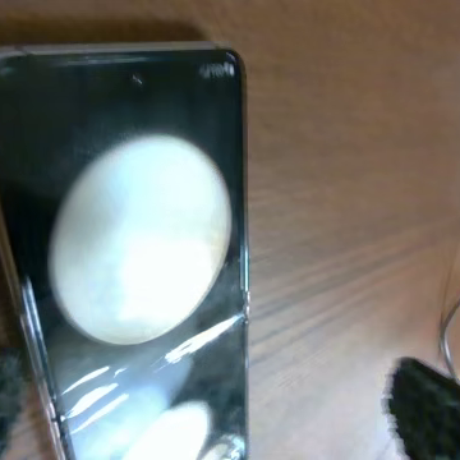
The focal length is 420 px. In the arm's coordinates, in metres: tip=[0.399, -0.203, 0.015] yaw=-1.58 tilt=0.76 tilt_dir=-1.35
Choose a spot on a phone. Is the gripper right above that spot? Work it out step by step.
Phone: at (78, 110)
Going straight down, the gripper lands at: (154, 340)
Error right in the image ~ -0.018 m
Error up in the image ~ 0.059 m
Image right, in the arm's axes = (cos(yaw), sin(yaw)) = (cos(-1.58), sin(-1.58)) = (-0.009, -1.000)
Image up, in the arm's axes = (-sin(yaw), cos(yaw)) = (1.000, -0.009)
Move = error right * image right + error up * image up = -0.018 * (-0.009, -1.000) + 0.059 * (1.000, -0.009) = (0.059, 0.017) m
Goal = tip + move = (0.399, -0.203) + (0.059, 0.017) = (0.458, -0.186) m
Distance to move = sqrt(0.059**2 + 0.017**2) = 0.061 m
Lined up (within 0.02 m)? 0.061 >= 0.02, so no
